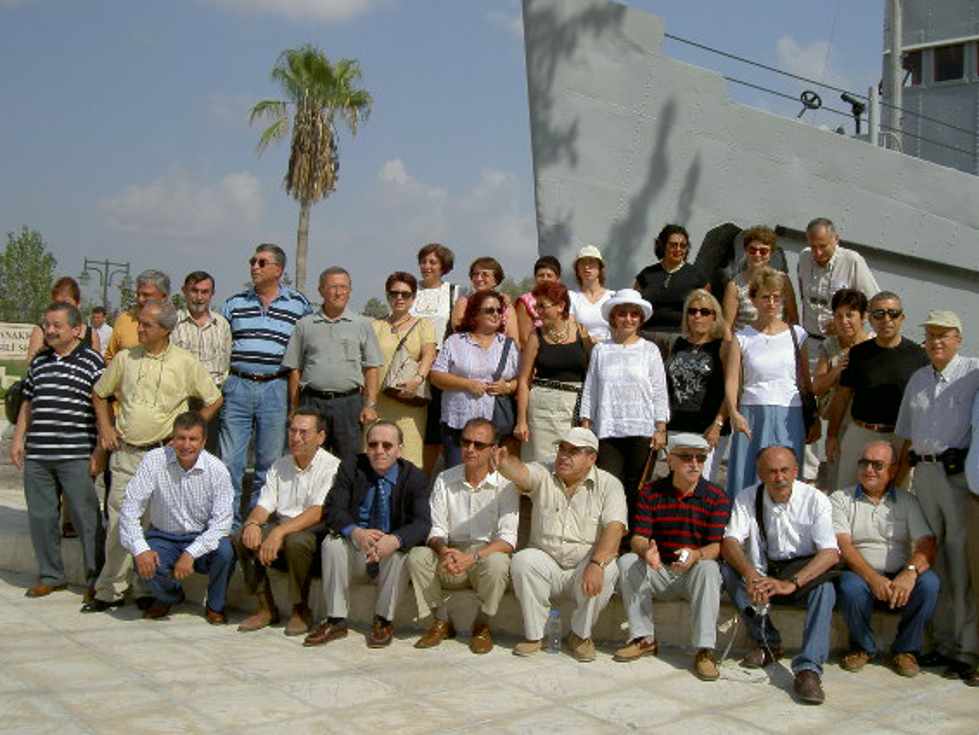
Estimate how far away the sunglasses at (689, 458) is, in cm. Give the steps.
Edge pixels: (668, 457), (707, 457)
Real span ≈ 19.6 cm
Span in the image = 707 − 668 = 39 px
Focal length ≈ 1250 px
Depth = focal length × real span / span in the image = 1250 × 19.6 / 39 = 628.2 cm
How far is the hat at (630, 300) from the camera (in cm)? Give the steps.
Edge pixels: (601, 307), (652, 308)
Real span ≈ 29.1 cm
Span in the image = √((652 − 601)² + (308 − 307)²) = 51 px
Depth = focal length × real span / span in the image = 1250 × 29.1 / 51 = 713.2 cm
